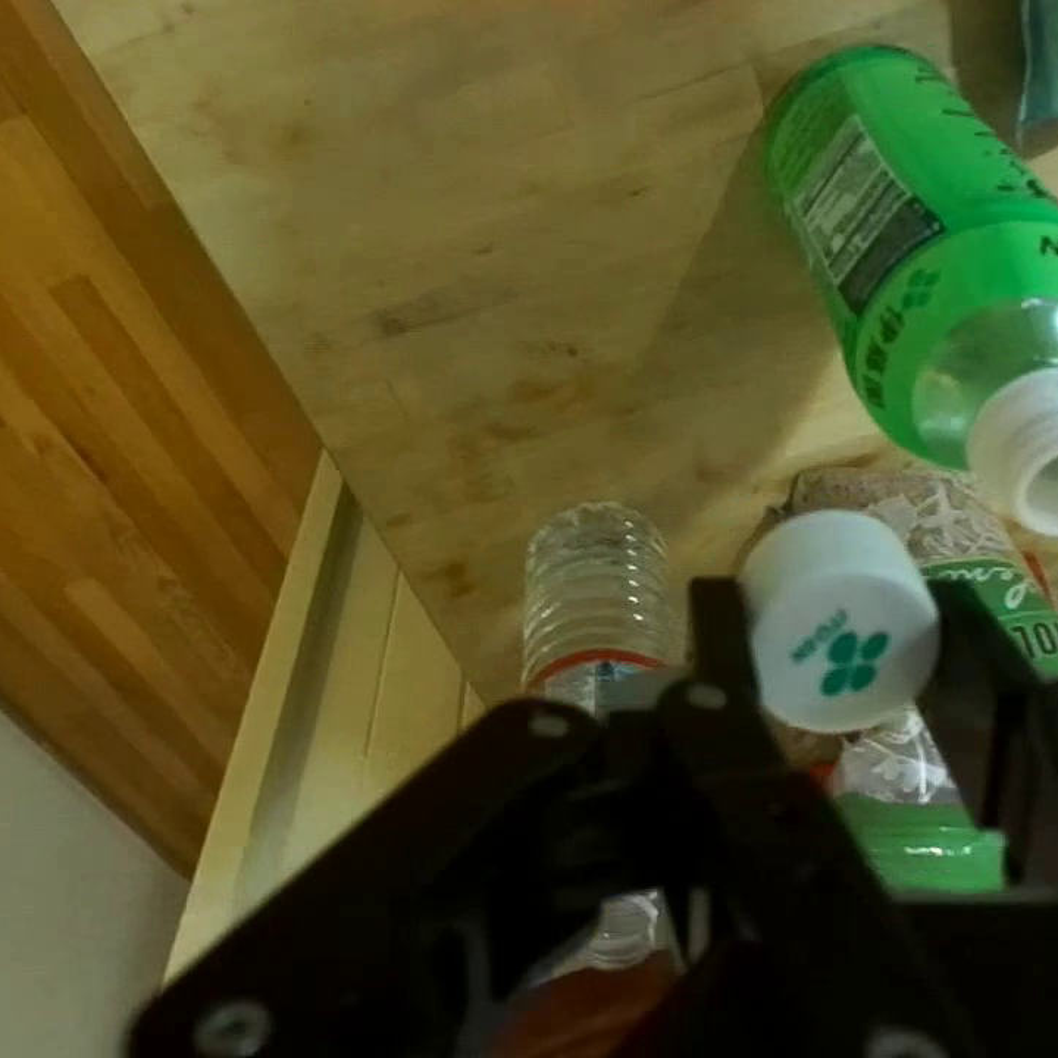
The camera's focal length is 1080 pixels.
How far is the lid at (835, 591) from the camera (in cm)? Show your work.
Actual size ≈ 3.4 cm
Edges: (821, 510), (861, 729)
Size in pixels = √((861 − 821)² + (729 − 510)²) = 223 px
Depth = focal length × actual size ÷ size in pixels = 1080 × 3.4 ÷ 223 = 16.5 cm
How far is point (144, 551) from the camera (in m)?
1.564
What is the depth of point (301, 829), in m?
0.851
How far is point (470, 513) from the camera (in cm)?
46.6
